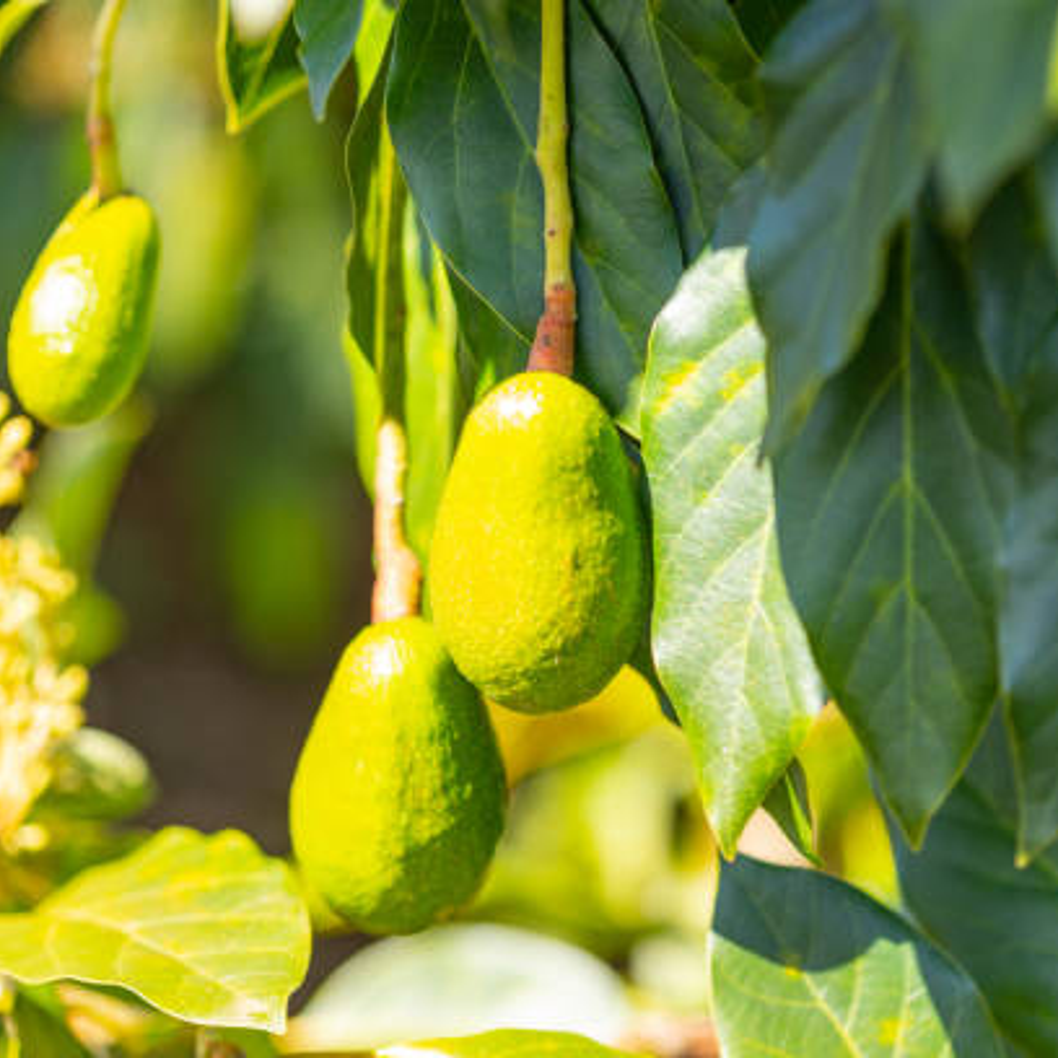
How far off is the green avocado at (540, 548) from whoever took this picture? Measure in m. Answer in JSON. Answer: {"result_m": 0.621}
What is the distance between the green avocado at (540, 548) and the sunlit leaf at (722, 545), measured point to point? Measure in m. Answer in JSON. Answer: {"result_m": 0.044}
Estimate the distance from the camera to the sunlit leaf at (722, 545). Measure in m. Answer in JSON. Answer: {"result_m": 0.610}
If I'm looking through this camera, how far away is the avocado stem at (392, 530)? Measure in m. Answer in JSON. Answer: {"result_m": 0.712}
